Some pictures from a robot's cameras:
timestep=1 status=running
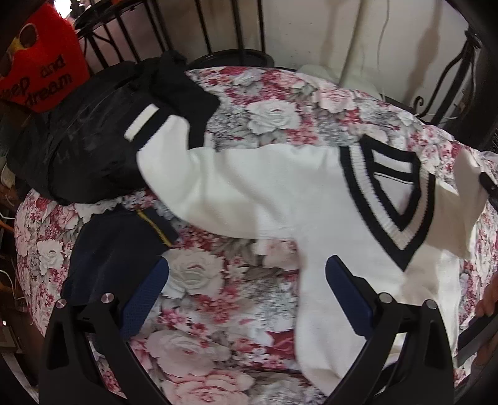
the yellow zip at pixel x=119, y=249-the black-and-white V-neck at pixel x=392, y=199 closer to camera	yellow zip
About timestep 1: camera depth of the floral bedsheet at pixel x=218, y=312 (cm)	21.2
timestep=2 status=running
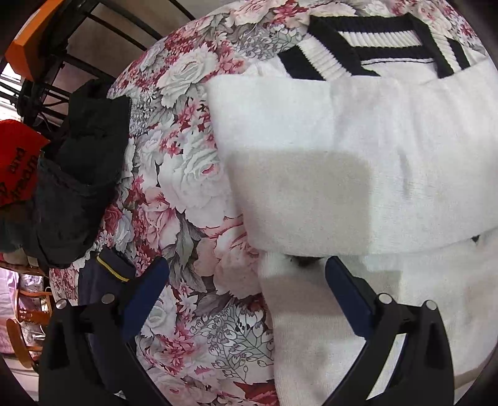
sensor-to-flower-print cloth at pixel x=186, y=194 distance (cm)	17.5
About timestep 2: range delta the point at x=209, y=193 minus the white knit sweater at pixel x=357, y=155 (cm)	5.6
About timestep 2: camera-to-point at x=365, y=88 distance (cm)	10.6
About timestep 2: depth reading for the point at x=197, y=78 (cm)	19.1
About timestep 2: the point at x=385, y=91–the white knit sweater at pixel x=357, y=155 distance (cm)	6.4
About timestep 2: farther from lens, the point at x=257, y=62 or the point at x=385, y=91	point at x=257, y=62
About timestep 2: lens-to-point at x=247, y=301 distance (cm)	13.6
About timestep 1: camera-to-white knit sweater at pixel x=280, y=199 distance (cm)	26.6
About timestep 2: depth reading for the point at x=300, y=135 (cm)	12.9
